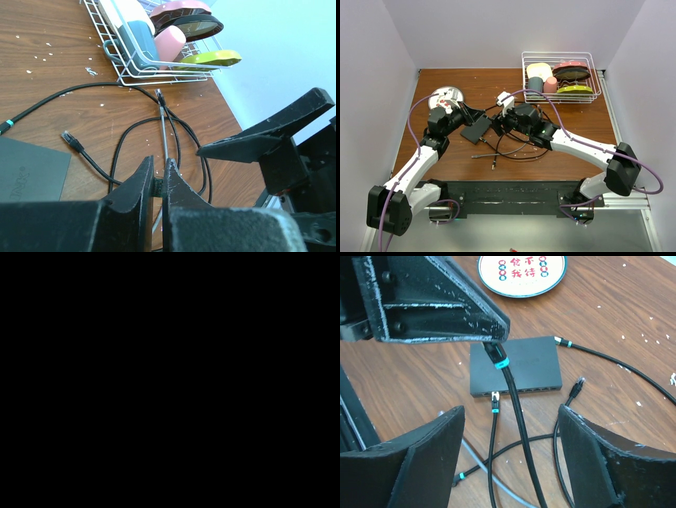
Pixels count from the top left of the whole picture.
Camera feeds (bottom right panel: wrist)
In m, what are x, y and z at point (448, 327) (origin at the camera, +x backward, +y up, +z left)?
(-0.139, 0.039, 0.043)

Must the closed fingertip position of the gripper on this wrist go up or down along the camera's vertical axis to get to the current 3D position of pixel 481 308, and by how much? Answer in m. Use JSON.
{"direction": "up", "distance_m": 0.067}

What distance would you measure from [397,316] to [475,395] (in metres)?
0.241

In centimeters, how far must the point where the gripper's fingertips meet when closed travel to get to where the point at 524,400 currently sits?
22.1

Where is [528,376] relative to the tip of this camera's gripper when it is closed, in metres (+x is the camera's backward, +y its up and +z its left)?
(-0.208, 0.033, -0.030)

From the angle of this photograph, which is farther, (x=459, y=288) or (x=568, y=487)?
(x=459, y=288)

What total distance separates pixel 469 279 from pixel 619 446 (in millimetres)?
132

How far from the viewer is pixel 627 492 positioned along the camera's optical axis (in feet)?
0.183

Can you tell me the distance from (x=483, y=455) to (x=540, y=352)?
20.4 centimetres

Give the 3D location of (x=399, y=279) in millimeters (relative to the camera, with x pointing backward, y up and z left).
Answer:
(-122, 63, 67)

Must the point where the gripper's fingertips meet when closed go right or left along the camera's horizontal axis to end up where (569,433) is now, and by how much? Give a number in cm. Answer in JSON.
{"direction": "right", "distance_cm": 2.8}

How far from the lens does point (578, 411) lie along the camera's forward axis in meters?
0.355

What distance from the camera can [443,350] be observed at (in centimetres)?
41.7

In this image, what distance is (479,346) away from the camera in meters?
0.385

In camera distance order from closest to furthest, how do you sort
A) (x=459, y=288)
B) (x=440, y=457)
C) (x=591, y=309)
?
(x=440, y=457) < (x=459, y=288) < (x=591, y=309)

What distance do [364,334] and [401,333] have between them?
2.0 cm

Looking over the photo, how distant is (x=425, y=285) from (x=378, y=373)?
360 mm

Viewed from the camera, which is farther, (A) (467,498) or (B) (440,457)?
(A) (467,498)

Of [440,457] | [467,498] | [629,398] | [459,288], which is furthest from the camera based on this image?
[629,398]

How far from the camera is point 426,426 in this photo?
0.103 meters

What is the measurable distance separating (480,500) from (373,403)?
0.873ft

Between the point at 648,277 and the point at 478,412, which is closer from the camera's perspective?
the point at 478,412

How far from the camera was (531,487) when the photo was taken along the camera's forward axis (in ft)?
1.051

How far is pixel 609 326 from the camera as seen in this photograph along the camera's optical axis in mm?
409

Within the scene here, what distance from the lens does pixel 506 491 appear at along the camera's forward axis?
0.318 meters

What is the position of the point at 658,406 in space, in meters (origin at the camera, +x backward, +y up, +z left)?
(-0.348, -0.037, -0.249)

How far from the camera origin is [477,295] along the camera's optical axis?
0.132 metres
